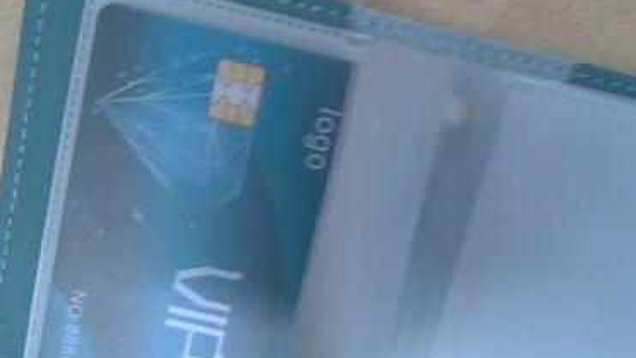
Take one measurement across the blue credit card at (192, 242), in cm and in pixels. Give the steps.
Actual size ≈ 4.7 cm
Endpoints: (60, 212), (304, 268)
Apparent size = √((304 - 60)² + (268 - 212)²) = 250 px
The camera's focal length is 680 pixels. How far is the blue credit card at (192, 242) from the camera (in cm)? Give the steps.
Depth = focal length · actual size / apparent size = 680 · 4.7 / 250 = 12.8 cm
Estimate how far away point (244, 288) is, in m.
0.130
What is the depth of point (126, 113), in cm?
12.3
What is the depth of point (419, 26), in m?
0.126
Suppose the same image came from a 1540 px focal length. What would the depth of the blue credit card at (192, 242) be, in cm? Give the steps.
Depth = focal length · actual size / apparent size = 1540 · 4.7 / 250 = 29.0 cm
